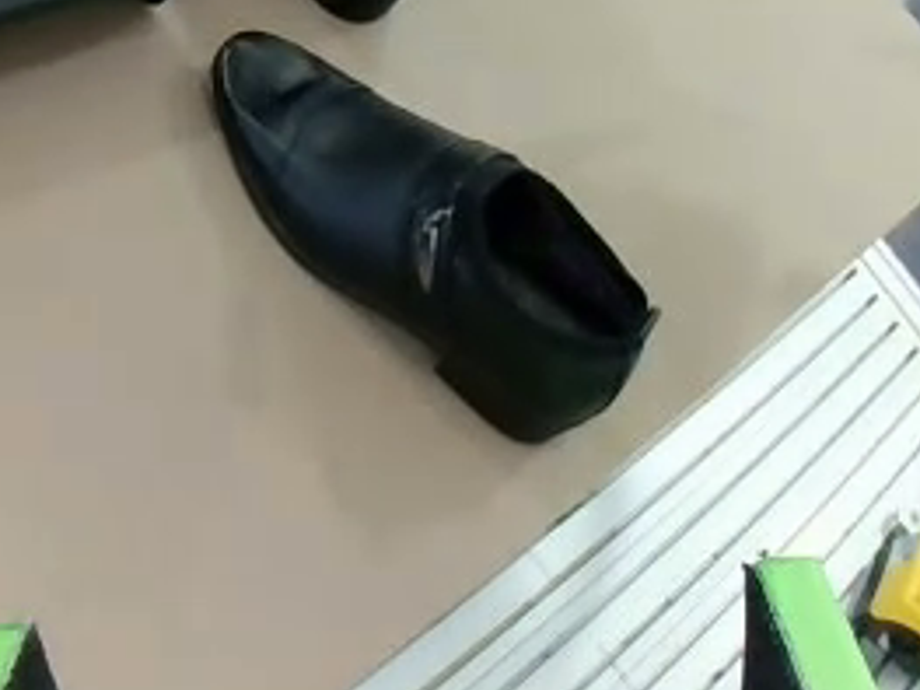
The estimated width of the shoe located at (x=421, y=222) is 10 cm.
